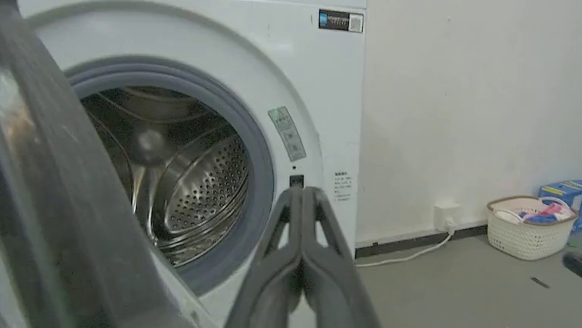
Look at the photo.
[request] Point to a blue box, then give the depth in cm.
[reply] (580, 197), 141 centimeters
